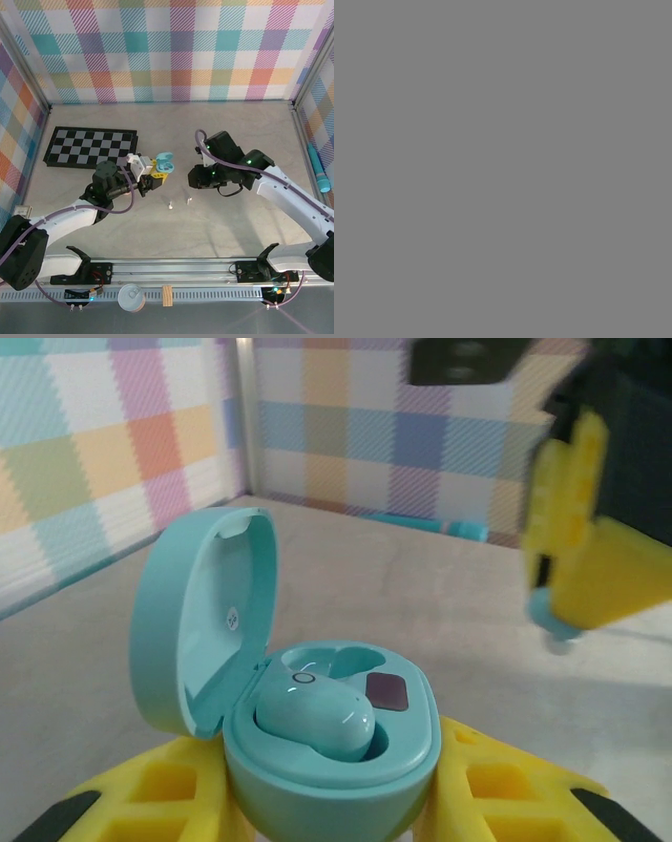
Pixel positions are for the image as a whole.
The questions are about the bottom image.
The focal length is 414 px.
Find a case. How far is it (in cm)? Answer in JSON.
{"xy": [347, 760], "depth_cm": 6.5}
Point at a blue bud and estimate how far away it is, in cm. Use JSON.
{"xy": [548, 614], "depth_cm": 13.7}
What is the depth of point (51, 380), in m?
0.488
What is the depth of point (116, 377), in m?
0.558
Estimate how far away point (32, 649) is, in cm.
42.3
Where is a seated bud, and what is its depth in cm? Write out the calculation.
Position in the image: (316, 720)
Edge pixels: (259, 688), (373, 735)
Apparent span = sqrt((373 - 259)^2 + (735 - 688)^2) = 123 px
Physical span ≈ 2.1 cm
Depth = focal length * physical span / apparent span = 414 * 2.1 / 123 = 7.1 cm
